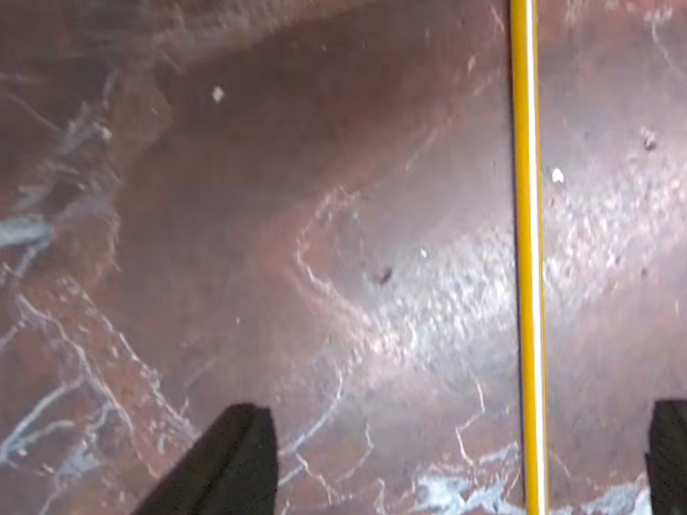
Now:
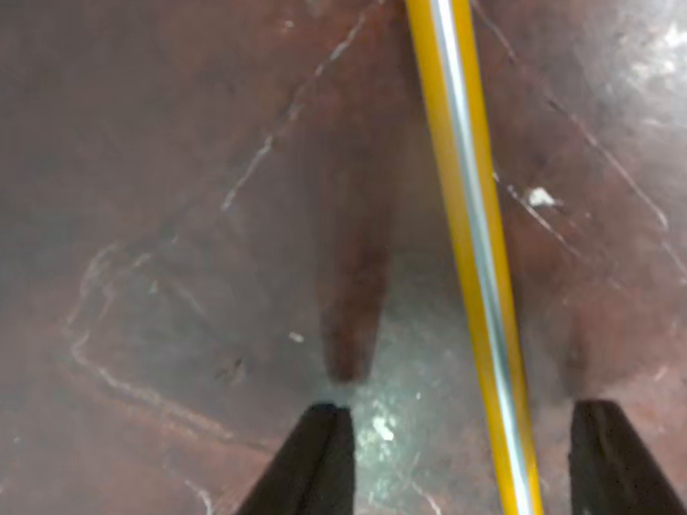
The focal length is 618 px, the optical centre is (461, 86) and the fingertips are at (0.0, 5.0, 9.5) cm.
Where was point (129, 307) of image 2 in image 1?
[339, 226]
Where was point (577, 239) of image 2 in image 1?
[573, 202]
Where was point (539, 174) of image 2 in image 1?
[558, 163]
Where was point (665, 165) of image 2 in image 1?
[614, 163]
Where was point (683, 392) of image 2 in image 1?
[625, 305]
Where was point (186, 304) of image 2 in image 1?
[369, 228]
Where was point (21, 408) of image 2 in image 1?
[250, 295]
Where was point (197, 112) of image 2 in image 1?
[406, 116]
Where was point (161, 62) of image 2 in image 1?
[396, 90]
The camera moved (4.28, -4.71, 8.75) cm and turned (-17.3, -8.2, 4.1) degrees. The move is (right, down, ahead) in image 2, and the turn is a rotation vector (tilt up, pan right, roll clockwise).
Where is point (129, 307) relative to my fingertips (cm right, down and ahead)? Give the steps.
Match in image 1: (339, 226)
Lens distortion: small
Corrected for the turn = (339, 226) rotated by (17.3, 8.2, -4.1) degrees = (435, 41)
Shift in x = 435 - 129 = 306 px
Pixels from centre = 435 - 461 = -26 px
Depth = (focal length · move right - pixels from centre · move ahead) / shift = (618 · 4.28 - (-26) · 8.75) / 306 = (2645.04 - (-227.5)) / 306 = 2872.54 / 306 = 9.4 cm
Right of the camera ≈ -5.1 cm
Down from the camera ≈ 3.2 cm
From the fingertips = (right, down, depth) - fingertips = (-5.1, 3.2, 9.4) - (0.0, 5.0, 9.5) = (-5.1, -1.8, -0.1) cm
Between the fingers? no
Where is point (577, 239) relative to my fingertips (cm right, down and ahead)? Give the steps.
Match in image 1: (573, 202)
Lens distortion: small
Corrected for the turn = (573, 202) rotated by (17.3, 8.2, -4.1) degrees = (668, 3)
Shift in y = 3 - 239 = -236 px
Pixels from centre = 3 - 86 = -83 px
Depth = (focal length · move down - pixels from centre · move ahead) / shift = (618 · (-4.71) - (-83) · 8.75) / (-236) = (-2910.78 - (-726.25)) / (-236) = -2184.53 / (-236) = 9.3 cm
Right of the camera ≈ 1.7 cm
Down from the camera ≈ 2.1 cm
From the fingertips = (right, down, depth) - fingertips = (1.7, 2.1, 9.3) - (0.0, 5.0, 9.5) = (1.7, -2.9, -0.2) cm
Between the fingers? no
